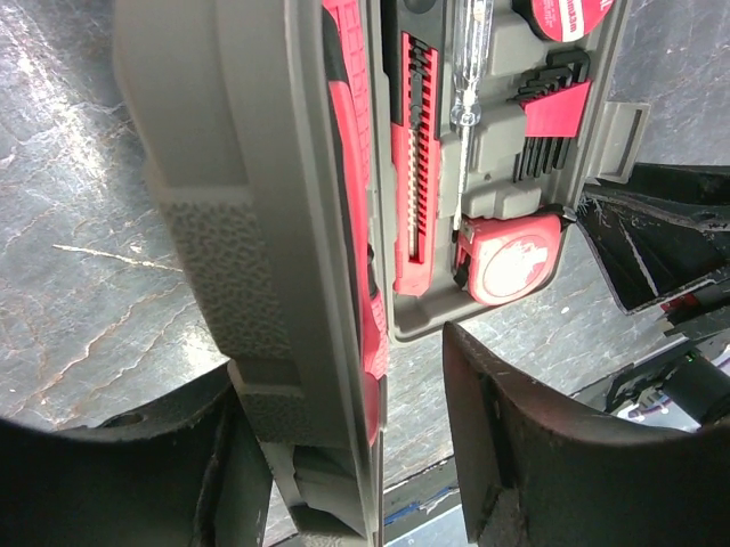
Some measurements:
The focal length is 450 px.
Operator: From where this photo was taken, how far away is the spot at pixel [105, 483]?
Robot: Estimated at 4.9 cm.
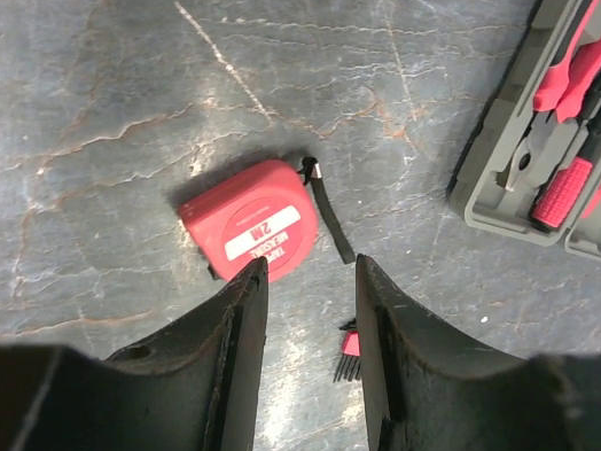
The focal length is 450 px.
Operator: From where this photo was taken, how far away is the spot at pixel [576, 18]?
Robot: Estimated at 24.4 cm.
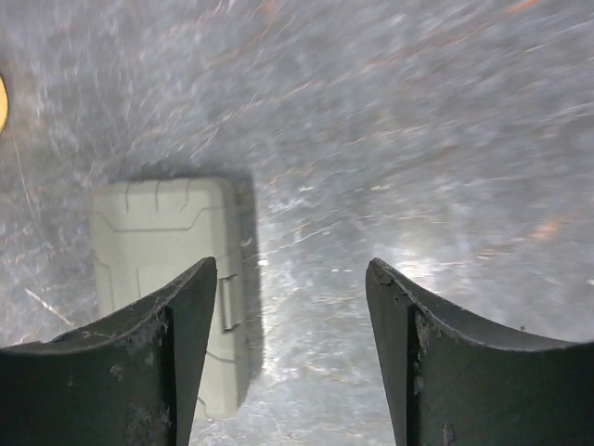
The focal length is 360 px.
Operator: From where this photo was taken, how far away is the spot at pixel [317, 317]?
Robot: Estimated at 32.1 cm.
